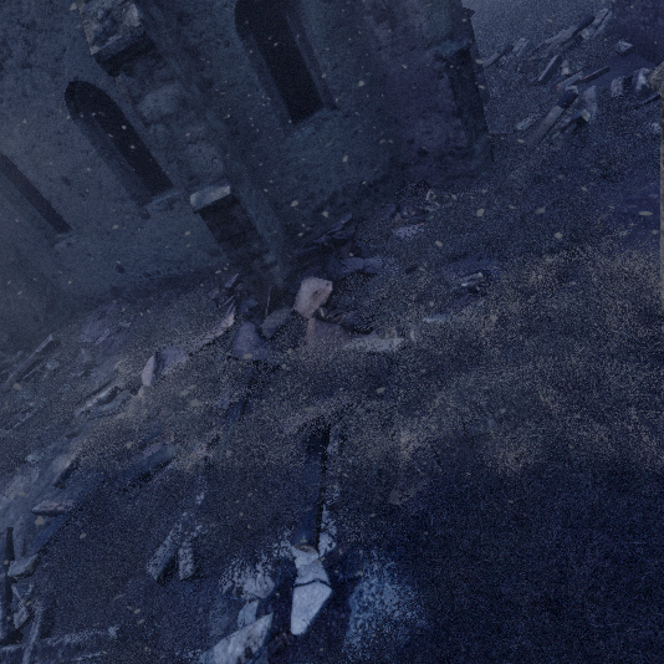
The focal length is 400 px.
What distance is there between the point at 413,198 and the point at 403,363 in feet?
13.9

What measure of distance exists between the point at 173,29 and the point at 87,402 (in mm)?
5688

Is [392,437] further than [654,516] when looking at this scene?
Yes

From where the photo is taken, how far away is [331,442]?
4.03 metres

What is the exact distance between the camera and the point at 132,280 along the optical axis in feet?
27.6

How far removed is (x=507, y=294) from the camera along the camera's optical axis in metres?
4.15

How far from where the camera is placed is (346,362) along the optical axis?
447cm

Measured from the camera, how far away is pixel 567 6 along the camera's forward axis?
12.5m

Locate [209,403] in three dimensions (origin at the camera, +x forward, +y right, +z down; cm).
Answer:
(492, -150, 86)

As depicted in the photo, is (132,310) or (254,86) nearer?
(254,86)

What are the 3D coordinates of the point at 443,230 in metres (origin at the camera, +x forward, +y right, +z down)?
(5.72, 1.62, -1.49)

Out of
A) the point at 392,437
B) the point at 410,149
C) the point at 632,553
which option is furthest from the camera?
the point at 410,149

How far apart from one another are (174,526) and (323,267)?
11.8 ft

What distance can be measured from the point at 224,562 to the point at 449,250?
14.5ft

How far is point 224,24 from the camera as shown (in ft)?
16.9

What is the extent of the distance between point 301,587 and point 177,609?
1.03 meters

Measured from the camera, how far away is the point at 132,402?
20.7 feet

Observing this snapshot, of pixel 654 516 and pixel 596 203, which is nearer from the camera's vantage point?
pixel 654 516

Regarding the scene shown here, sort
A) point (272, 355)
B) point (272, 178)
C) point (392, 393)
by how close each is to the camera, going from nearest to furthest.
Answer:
point (392, 393) → point (272, 355) → point (272, 178)

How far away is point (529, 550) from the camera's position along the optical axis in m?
2.66

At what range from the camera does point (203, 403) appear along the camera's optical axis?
16.5 feet

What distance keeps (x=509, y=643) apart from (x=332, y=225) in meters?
5.99

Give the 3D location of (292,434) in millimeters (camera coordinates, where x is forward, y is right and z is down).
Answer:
(4220, -410, 1055)
